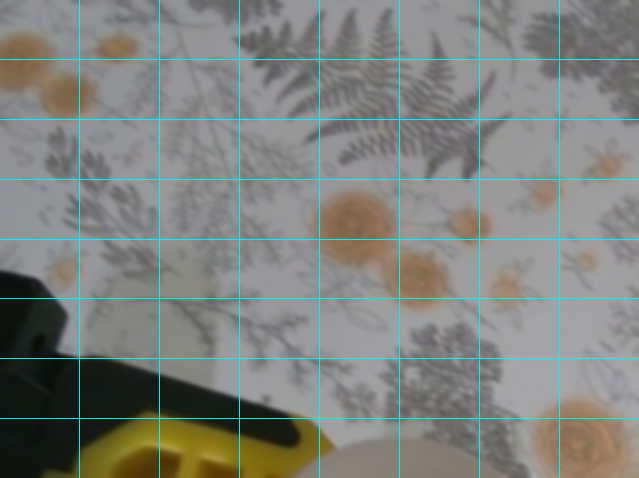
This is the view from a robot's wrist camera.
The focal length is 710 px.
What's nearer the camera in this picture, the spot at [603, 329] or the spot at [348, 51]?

the spot at [603, 329]

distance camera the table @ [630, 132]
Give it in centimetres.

36.2 centimeters

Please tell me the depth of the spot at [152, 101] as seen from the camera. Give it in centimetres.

40.1 centimeters

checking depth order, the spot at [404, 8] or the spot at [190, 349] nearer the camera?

the spot at [190, 349]

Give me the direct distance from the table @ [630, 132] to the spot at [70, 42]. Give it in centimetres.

31.3 centimeters

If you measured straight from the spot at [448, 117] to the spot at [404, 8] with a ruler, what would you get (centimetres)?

7.9 centimeters

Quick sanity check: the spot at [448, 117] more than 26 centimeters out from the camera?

yes

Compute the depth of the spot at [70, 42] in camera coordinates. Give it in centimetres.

42.5 centimeters

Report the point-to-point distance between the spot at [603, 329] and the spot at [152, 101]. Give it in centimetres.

26.3 centimeters

